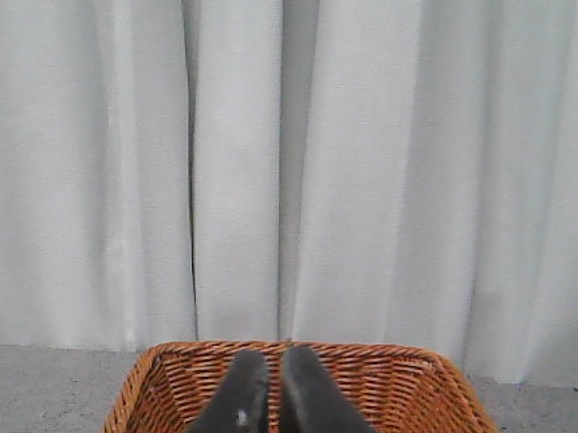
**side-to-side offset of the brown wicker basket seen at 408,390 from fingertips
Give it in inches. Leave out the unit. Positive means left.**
-4.4

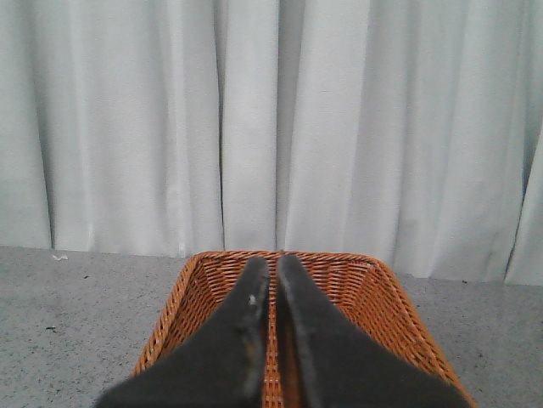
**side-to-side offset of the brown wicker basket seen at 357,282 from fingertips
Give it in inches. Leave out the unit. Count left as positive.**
-4.4

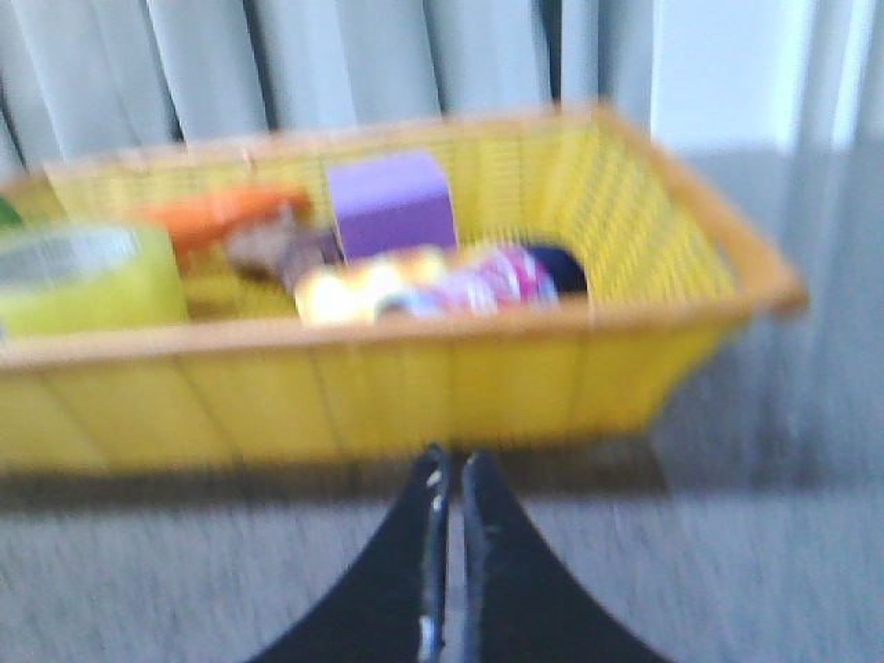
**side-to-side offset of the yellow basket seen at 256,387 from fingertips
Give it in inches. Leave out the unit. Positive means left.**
+2.4

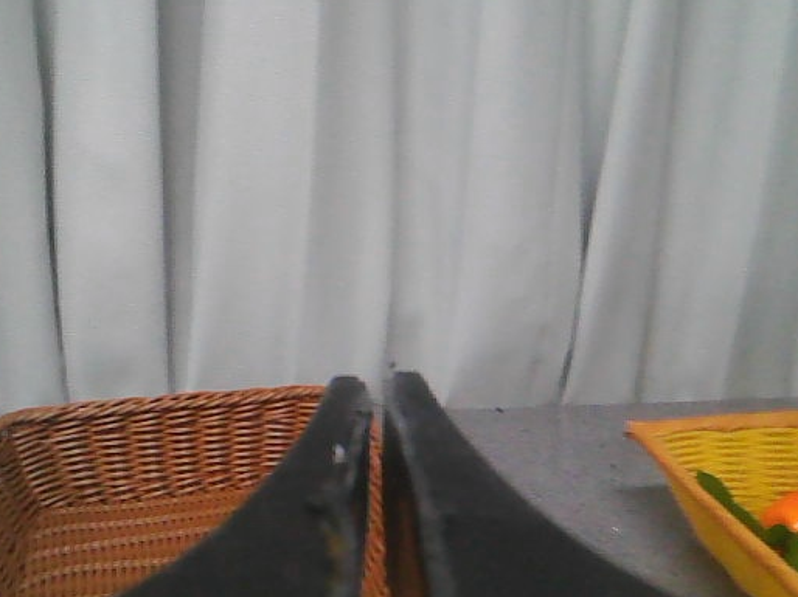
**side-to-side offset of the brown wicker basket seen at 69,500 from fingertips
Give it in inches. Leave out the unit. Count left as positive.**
+7.5

